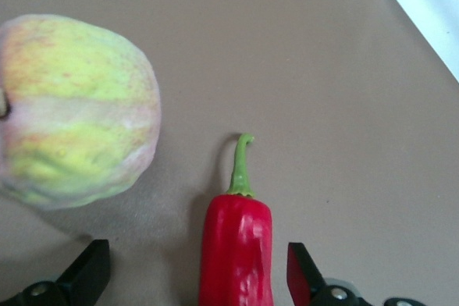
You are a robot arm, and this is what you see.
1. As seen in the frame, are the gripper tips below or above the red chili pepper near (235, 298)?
The gripper tips appear above the red chili pepper near (235, 298) in the frame.
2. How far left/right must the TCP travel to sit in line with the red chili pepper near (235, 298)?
Looks like 1.9 centimetres to the right.
